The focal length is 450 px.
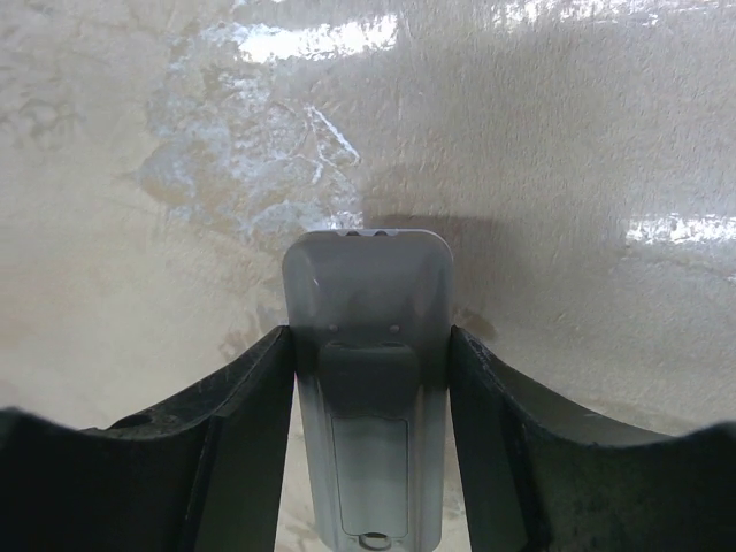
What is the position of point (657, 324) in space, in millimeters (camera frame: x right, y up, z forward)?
(91, -14, 145)

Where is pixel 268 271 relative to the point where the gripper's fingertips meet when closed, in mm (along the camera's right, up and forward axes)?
(-43, 22, 36)

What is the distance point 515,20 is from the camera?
12.4cm

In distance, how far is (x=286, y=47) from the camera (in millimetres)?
146

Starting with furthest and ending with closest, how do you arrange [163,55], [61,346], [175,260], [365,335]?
[61,346]
[175,260]
[163,55]
[365,335]

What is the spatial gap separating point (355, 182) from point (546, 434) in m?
0.113

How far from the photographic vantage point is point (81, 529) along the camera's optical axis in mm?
46

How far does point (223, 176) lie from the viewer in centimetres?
17.3

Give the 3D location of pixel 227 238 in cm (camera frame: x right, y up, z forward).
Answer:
(-6.1, 1.8, 18.5)

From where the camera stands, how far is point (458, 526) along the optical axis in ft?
0.694

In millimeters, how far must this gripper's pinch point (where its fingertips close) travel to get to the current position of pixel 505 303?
48

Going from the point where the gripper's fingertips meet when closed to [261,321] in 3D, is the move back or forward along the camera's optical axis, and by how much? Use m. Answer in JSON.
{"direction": "forward", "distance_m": 0.048}

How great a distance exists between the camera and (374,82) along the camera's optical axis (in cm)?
14.2

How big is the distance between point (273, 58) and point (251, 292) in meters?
0.092

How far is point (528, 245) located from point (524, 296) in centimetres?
1.8

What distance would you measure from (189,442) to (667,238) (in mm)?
138

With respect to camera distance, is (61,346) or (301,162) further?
(61,346)

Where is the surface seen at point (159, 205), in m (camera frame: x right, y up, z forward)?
(-0.091, 0.033, 0.189)

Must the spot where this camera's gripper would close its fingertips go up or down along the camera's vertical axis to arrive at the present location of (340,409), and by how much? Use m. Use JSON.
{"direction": "down", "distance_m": 0.021}

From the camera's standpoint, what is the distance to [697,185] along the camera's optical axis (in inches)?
4.96

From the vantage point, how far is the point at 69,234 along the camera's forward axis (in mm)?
213

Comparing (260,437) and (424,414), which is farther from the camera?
(424,414)

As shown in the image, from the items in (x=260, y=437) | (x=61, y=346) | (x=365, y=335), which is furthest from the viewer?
(x=61, y=346)

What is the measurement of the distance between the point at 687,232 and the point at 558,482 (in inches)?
4.17

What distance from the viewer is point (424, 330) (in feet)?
0.418

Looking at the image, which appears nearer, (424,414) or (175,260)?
(424,414)
